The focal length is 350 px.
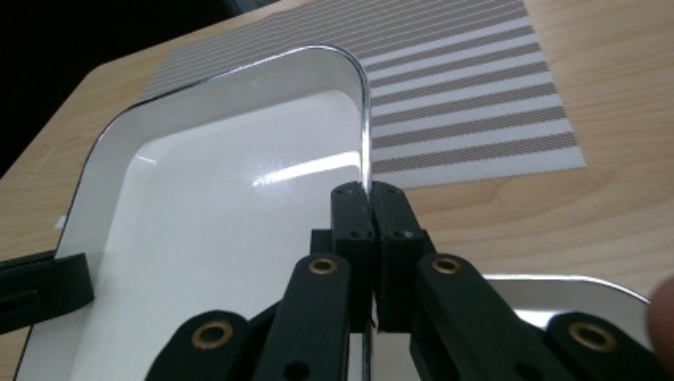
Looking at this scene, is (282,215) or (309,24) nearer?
(282,215)

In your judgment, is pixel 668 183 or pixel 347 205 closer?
pixel 347 205

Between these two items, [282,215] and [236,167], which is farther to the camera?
[236,167]

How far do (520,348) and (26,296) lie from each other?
0.536ft

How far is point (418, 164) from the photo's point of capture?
0.738ft

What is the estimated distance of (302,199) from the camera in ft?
0.495

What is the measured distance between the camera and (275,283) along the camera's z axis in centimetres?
13.4

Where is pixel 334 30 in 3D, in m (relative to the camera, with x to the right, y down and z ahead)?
(-0.002, -0.168, 0.364)

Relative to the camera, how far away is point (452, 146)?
22.3cm

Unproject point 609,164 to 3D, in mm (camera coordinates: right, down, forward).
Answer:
(144, -14, 180)

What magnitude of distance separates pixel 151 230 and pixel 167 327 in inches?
2.05

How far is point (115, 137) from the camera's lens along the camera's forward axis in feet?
0.637

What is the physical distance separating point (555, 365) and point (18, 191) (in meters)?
0.563

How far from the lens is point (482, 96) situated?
23.8cm

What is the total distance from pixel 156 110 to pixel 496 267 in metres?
0.200

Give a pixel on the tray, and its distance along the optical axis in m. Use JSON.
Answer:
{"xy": [215, 230], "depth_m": 0.163}

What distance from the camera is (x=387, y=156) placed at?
0.238 metres

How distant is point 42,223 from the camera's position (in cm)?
35.7
